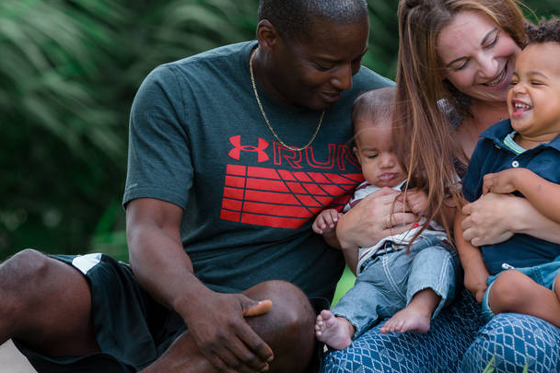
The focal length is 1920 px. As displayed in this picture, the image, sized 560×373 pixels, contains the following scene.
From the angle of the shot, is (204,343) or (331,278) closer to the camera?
(204,343)

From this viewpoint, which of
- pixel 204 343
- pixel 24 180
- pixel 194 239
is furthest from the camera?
pixel 24 180

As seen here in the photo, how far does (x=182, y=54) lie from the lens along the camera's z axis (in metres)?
11.5

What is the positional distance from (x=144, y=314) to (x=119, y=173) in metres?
5.72

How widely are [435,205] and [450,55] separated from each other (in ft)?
1.61

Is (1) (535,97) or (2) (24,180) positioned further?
(2) (24,180)

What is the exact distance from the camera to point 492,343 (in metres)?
5.29

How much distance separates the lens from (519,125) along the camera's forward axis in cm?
565

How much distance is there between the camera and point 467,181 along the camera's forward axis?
20.0 ft

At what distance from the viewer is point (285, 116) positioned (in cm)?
639

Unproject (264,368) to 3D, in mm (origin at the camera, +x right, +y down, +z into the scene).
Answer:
(-42, 509, 5372)

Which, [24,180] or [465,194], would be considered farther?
[24,180]

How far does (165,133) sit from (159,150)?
0.10m

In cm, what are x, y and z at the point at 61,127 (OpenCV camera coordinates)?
(-123, -33, 1087)

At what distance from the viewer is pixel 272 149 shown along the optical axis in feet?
20.6

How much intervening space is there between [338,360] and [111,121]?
19.1 ft

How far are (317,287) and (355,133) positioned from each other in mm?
544

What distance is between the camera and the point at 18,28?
10.7 m

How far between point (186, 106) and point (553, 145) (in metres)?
1.24

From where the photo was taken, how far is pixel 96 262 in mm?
5907

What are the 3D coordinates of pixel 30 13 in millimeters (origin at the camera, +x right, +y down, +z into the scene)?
(-1386, -964, 10713)

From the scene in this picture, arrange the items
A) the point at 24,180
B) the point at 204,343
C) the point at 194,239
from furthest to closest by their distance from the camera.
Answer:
the point at 24,180
the point at 194,239
the point at 204,343

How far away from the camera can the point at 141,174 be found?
231 inches
